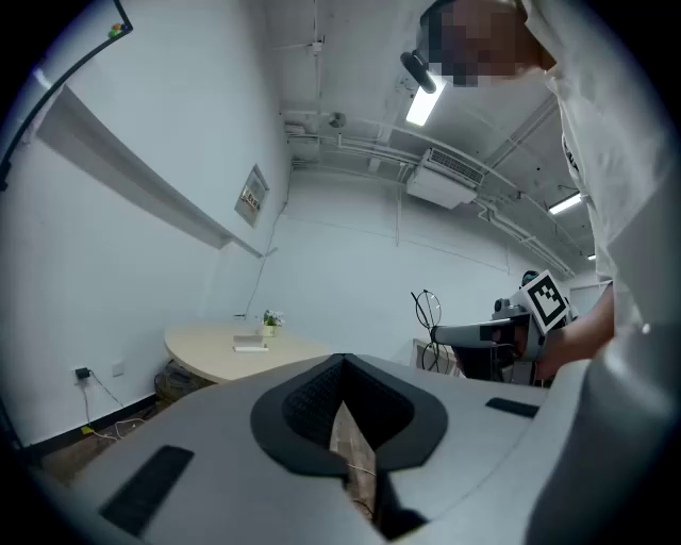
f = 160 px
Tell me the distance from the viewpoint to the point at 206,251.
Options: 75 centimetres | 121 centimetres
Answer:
121 centimetres
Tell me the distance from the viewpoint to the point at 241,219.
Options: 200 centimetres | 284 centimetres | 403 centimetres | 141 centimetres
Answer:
141 centimetres
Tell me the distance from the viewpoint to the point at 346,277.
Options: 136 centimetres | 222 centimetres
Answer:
222 centimetres
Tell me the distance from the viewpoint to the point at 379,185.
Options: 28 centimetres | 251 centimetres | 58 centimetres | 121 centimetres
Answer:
251 centimetres
